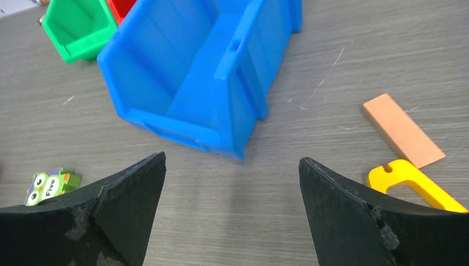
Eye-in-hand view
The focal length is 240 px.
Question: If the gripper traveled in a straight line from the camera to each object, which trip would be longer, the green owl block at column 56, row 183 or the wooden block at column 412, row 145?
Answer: The green owl block.

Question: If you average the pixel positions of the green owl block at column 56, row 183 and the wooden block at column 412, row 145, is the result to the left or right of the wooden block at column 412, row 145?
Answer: Left.

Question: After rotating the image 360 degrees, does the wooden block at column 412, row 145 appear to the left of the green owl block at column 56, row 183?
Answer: No.

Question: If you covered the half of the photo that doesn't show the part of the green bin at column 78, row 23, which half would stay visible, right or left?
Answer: Left.

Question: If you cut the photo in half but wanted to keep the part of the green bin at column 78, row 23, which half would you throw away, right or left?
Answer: Right.

